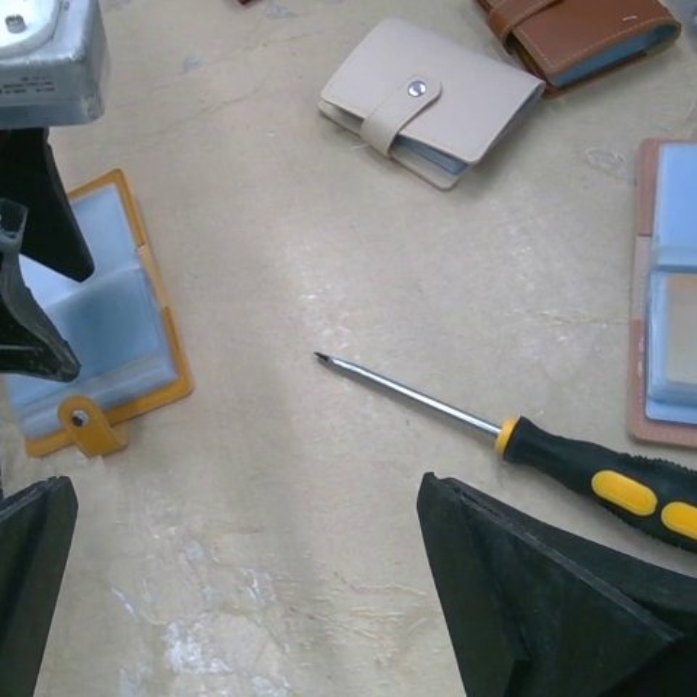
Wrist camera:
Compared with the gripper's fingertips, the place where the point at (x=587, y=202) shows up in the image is higher.
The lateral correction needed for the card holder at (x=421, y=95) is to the right.
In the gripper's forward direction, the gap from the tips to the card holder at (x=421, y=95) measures 26.1cm.
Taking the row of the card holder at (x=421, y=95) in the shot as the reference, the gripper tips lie below it.
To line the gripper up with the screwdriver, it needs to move 16.4cm to the right.
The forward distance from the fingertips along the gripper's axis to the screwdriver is 4.0cm.
